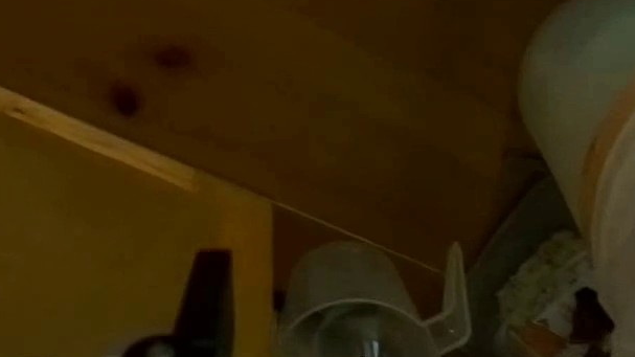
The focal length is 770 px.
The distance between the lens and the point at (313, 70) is 610 millimeters.
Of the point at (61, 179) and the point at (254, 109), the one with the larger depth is the point at (254, 109).
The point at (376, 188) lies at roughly 655 millimeters from the camera.
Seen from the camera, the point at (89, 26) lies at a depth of 582 millimeters.
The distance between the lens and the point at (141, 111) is 613 millimeters.
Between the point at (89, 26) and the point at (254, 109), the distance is 142 millimeters.
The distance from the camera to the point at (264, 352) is 486 millimeters.
